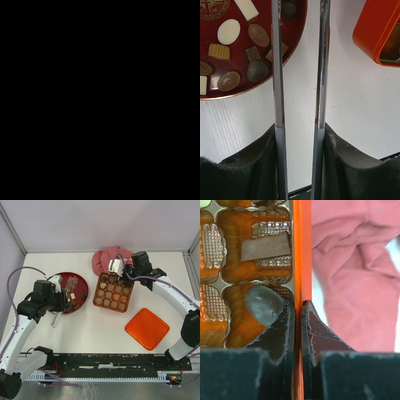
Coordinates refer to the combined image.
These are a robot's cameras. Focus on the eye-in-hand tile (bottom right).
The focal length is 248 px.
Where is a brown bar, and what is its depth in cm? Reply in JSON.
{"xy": [265, 247], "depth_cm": 16.9}
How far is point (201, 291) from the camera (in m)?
0.188
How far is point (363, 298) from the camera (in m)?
0.401
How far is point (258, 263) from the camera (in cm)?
18.0
